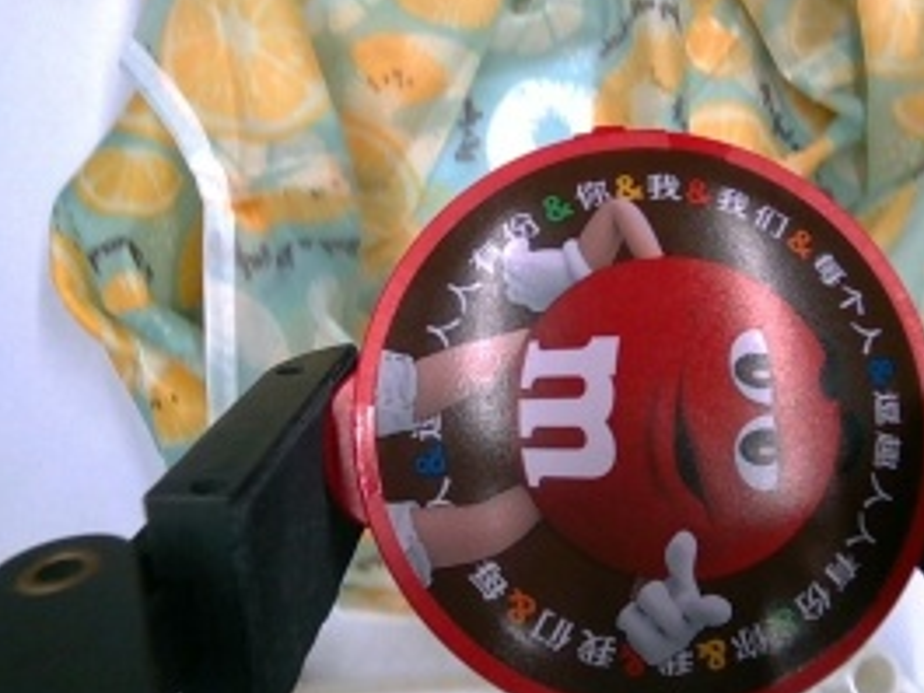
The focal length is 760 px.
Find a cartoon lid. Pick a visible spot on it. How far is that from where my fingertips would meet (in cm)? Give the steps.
Where the fingertips would meet: pixel (618, 380), depth: about 11.2 cm
Cartoon lid: pixel (649, 414), depth: about 8.1 cm
Ahead = object depth - fingertip depth = 8.1 - 11.2 = -3.1 cm
Right of the fingertips: about 0.1 cm
Down from the fingertips: about 0.2 cm
Straight-line distance = sqrt(ahead^2 + right^2 + down^2) = sqrt((-3.1)^2 + 0.1^2 + 0.2^2) = 3.1 cm
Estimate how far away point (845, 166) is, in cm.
25.6
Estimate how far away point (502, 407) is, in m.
0.081
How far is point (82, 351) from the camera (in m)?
0.214
